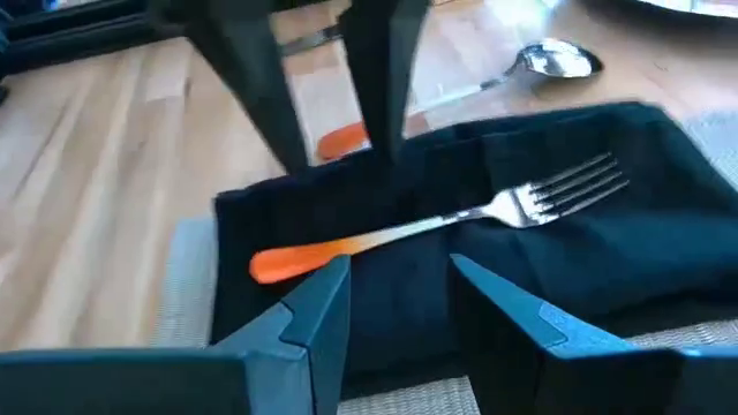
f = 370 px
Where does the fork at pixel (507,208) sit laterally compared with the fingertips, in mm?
56 mm to the right
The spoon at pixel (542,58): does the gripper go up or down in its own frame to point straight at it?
up
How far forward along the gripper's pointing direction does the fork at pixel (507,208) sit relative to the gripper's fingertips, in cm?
7.3 cm
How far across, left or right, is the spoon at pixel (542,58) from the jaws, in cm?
10.7 cm to the right
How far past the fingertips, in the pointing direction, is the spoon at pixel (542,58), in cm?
17.7 cm
